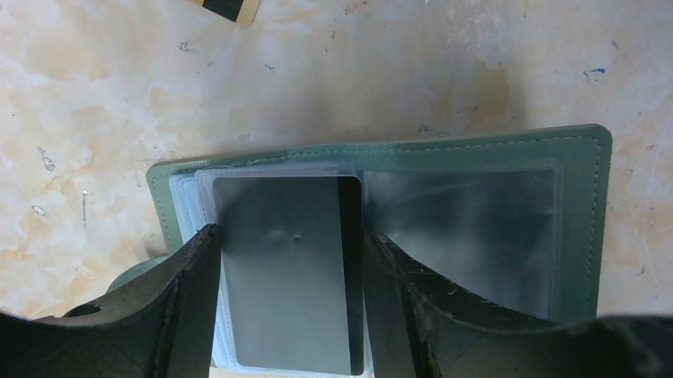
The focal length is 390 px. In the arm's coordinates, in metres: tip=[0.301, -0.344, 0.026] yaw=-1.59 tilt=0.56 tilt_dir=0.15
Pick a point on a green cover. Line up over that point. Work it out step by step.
Green cover: at (572, 148)
Where the gripper would land: (294, 236)
Gap right in the image: about 0.086 m
Gap up in the image: about 0.040 m
Image right, in the arm's axes = (cos(yaw), sin(yaw)) = (cos(-1.59), sin(-1.59)) = (-0.019, -1.000)
Image up, in the arm's axes = (-sin(yaw), cos(yaw)) = (1.000, -0.019)
Move = gap right * image right + gap up * image up = 0.086 * (-0.019, -1.000) + 0.040 * (1.000, -0.019) = (0.038, -0.087) m
Goal = tip + move = (0.301, -0.344) + (0.038, -0.087) = (0.339, -0.431) m
Length of the move = sqrt(0.038^2 + (-0.087)^2) = 0.095 m
Lined up to begin with (within 0.02 m)? 0.095 >= 0.02, so no
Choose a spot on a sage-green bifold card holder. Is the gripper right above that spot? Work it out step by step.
Sage-green bifold card holder: at (487, 203)
Where the gripper would land: (294, 236)
Gap right in the image: about 0.065 m
Gap up in the image: about 0.020 m
Image right, in the arm's axes = (cos(yaw), sin(yaw)) = (cos(-1.59), sin(-1.59)) = (-0.019, -1.000)
Image up, in the arm's axes = (-sin(yaw), cos(yaw)) = (1.000, -0.019)
Move = gap right * image right + gap up * image up = 0.065 * (-0.019, -1.000) + 0.020 * (1.000, -0.019) = (0.019, -0.065) m
Goal = tip + move = (0.301, -0.344) + (0.019, -0.065) = (0.320, -0.409) m
Length of the move = sqrt(0.019^2 + (-0.065)^2) = 0.068 m
Lined up (within 0.02 m)? 0.068 >= 0.02, so no
